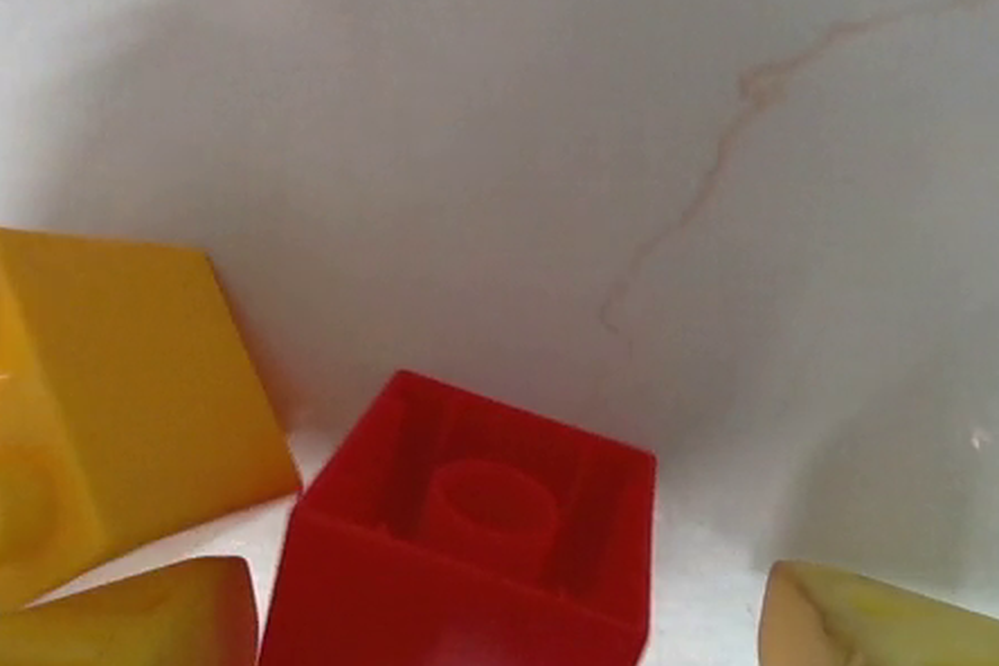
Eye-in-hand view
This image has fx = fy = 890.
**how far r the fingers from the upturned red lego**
2.1cm

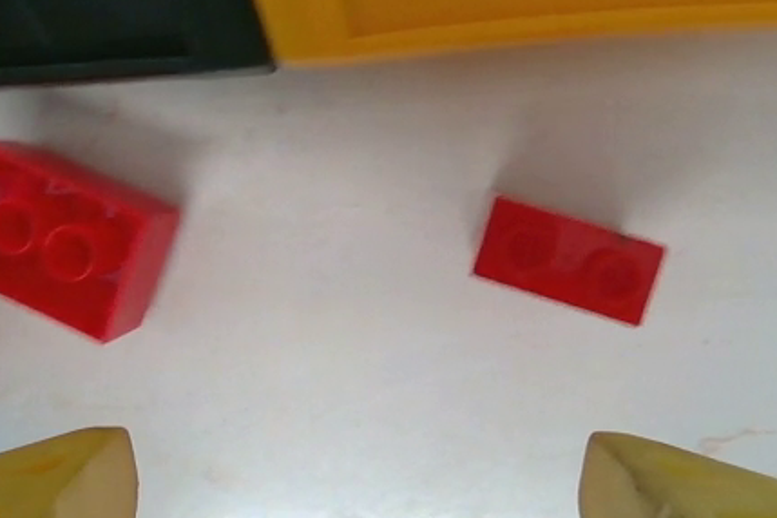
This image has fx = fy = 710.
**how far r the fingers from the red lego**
5.6cm

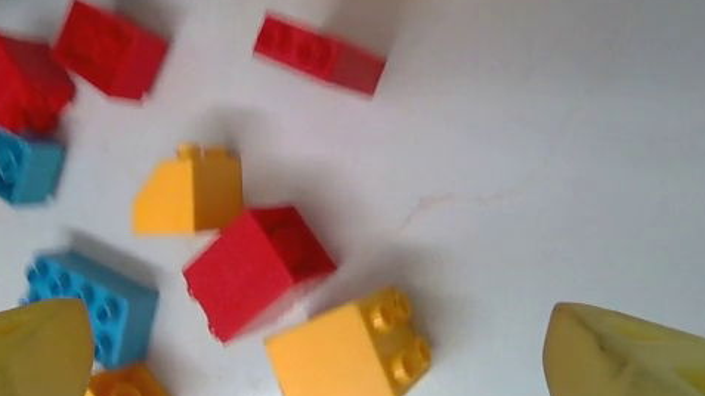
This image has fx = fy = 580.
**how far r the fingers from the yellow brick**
9.4cm

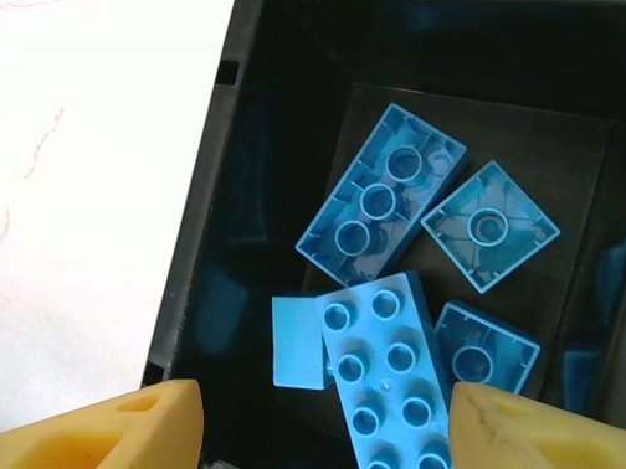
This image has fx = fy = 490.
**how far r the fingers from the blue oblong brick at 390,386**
6.2cm

